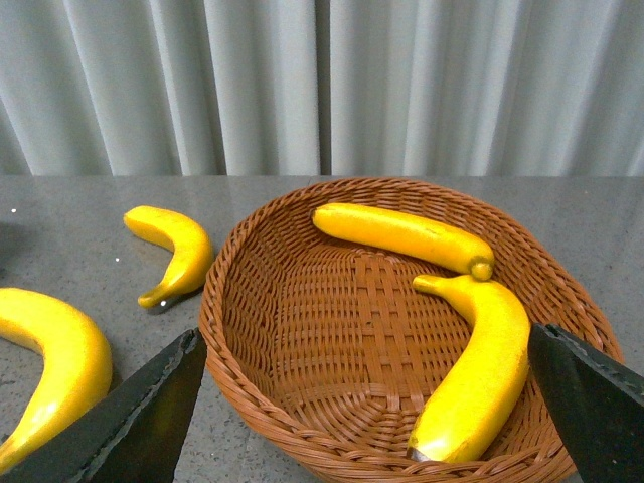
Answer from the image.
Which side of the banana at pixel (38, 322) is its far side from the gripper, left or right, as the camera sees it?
left
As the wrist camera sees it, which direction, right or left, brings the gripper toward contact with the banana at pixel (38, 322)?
left
